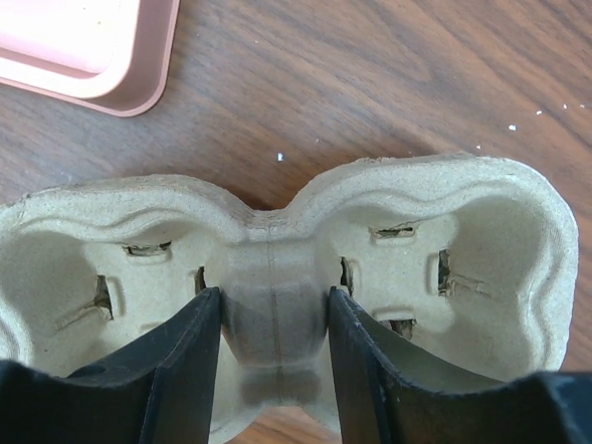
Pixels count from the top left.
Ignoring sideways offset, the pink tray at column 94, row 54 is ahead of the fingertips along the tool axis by 8.4 cm.
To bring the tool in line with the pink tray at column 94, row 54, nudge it left.
